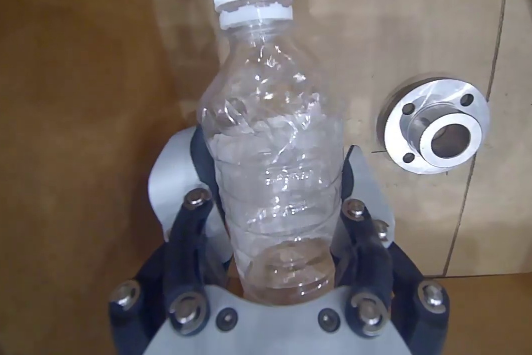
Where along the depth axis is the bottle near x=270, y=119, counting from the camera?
88 mm
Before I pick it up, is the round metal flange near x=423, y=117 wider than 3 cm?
Yep
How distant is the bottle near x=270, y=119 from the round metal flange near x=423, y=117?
92 mm
